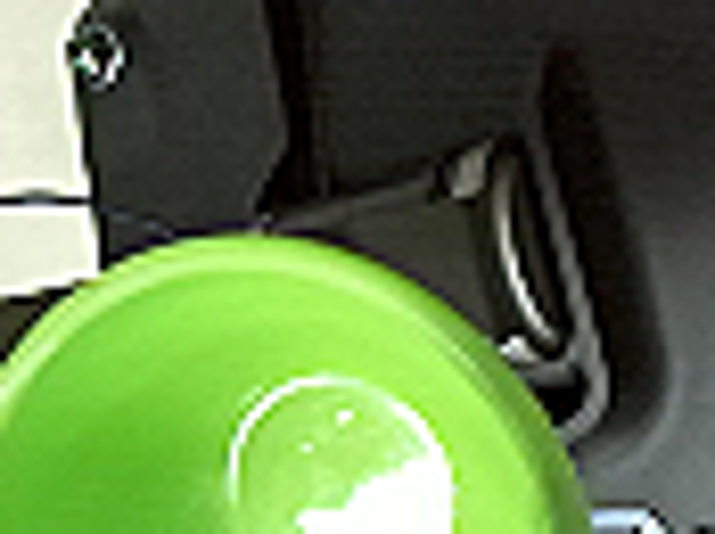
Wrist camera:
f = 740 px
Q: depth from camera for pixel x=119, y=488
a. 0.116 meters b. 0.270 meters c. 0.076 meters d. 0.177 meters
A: d.
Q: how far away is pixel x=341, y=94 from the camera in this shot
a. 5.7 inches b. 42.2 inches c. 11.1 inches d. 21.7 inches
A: d.
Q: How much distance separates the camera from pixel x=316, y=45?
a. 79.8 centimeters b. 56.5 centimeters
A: b.
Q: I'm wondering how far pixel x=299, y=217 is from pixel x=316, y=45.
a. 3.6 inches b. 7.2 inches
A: b.
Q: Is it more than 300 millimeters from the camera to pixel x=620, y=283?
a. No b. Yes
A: b.
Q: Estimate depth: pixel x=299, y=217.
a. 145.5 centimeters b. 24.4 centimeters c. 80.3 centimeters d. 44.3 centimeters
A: d.
